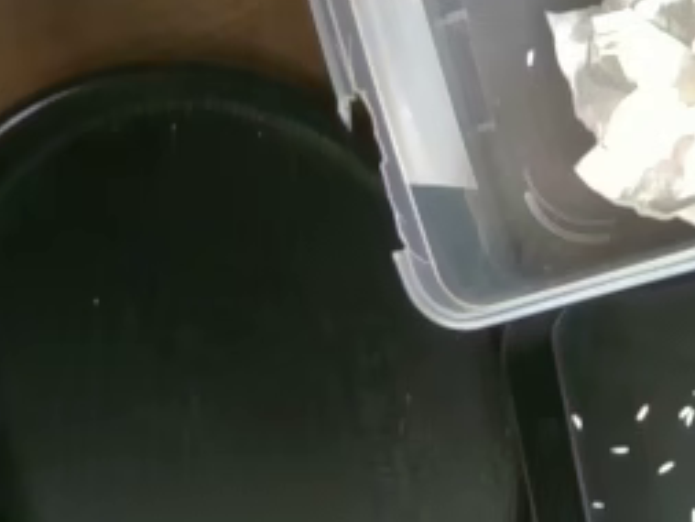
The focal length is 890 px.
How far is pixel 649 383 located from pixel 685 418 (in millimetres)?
19

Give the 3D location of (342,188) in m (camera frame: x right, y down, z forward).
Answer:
(-0.001, -0.032, 0.394)

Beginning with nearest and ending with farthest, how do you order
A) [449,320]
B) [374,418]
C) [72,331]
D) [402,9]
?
[449,320], [402,9], [374,418], [72,331]

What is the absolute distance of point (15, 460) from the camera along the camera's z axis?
48.5cm

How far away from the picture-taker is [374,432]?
392mm

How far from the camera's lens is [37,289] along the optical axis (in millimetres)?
472

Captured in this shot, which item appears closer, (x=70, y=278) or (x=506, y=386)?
(x=506, y=386)

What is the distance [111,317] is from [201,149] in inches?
3.79

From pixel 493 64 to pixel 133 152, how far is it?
18.1 centimetres

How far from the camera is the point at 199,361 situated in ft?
1.414

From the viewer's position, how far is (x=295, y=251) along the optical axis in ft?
1.330

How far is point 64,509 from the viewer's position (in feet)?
1.548

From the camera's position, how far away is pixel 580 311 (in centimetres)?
35.0

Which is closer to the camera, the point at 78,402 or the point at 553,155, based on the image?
the point at 553,155

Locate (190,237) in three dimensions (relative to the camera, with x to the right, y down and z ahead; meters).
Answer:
(-0.071, -0.011, 0.429)

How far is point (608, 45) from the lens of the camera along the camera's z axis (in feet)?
1.004

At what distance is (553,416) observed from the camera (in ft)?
1.162

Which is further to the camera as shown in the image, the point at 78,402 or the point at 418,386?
the point at 78,402

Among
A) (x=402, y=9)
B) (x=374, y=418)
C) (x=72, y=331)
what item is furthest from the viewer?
(x=72, y=331)

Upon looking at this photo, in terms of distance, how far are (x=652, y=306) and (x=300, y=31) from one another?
0.196 m

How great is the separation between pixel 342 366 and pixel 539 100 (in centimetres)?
14.4

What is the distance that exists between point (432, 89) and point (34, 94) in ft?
0.687

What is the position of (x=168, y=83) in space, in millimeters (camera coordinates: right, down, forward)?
(-78, -79, 414)
